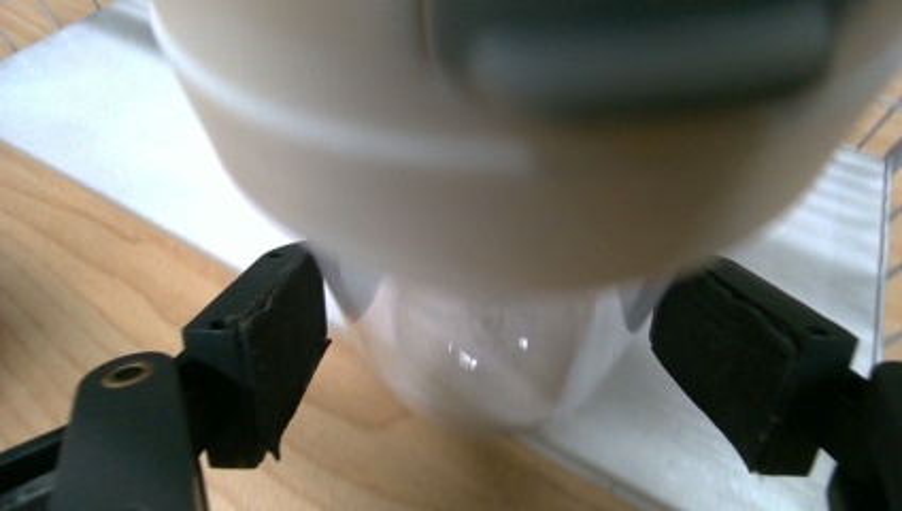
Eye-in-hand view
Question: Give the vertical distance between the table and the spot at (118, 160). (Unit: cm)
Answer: 1.6 cm.

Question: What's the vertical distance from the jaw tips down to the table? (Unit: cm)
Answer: 4.5 cm.

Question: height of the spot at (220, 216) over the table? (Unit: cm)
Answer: 1.6 cm.

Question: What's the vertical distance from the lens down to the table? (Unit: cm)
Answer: 14.1 cm.

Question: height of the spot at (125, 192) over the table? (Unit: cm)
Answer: 1.5 cm.

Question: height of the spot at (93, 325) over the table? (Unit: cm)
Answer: 0.0 cm.

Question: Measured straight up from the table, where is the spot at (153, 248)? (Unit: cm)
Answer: 0.0 cm.

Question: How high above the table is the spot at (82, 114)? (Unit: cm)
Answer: 1.5 cm.

